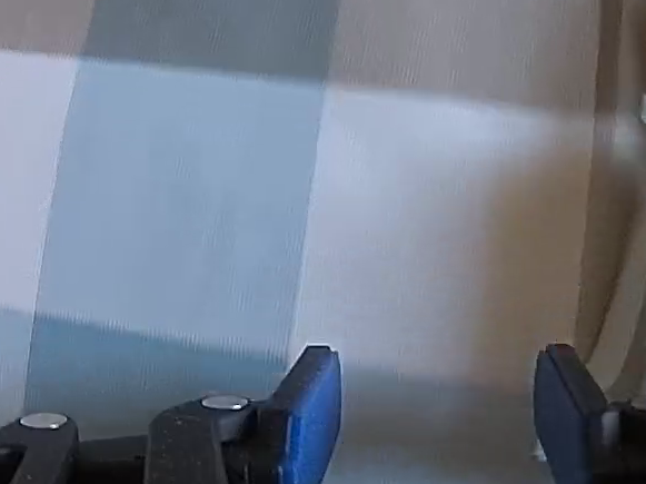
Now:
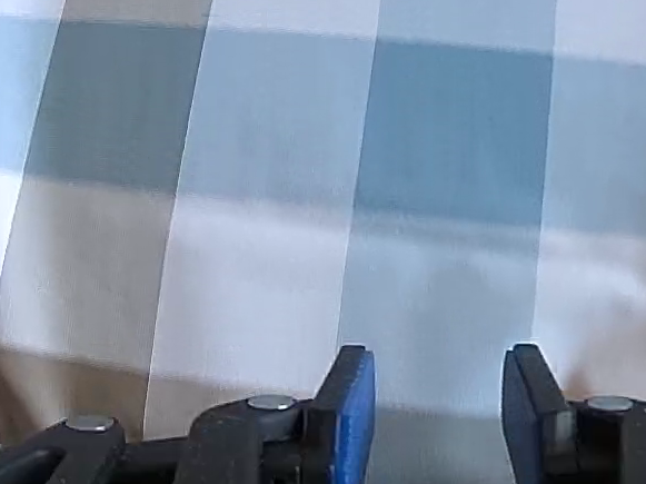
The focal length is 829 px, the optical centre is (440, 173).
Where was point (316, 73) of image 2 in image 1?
out of view
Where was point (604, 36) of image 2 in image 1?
[374, 329]
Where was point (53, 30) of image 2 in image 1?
out of view
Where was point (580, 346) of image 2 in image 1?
out of view
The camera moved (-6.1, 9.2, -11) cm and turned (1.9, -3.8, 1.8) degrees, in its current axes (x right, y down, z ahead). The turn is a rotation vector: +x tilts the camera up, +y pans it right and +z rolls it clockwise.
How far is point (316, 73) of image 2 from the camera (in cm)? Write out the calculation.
Same point in image 1: out of view, so can't triangulate
Estimated depth ≈ 29.4 cm
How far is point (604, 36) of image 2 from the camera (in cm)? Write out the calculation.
Same point in image 1: (374, 329)
Lens distortion: small
With the camera's turn undone = (374, 329) rotated by (-1.9, 3.8, -1.8) degrees = (434, 358)
Parallax in y = 358 − 36 = 322 px
Pixels from centre = 358 − 173 = 185 px
Depth = (focal length × move down − pixels from centre × move ahead) ÷ parallax = (829 × 9.2 − 185 × (-11)) ÷ 322 = (7626.8 − (-2035)) ÷ 322 = 9661.8 ÷ 322 = 30.0 cm
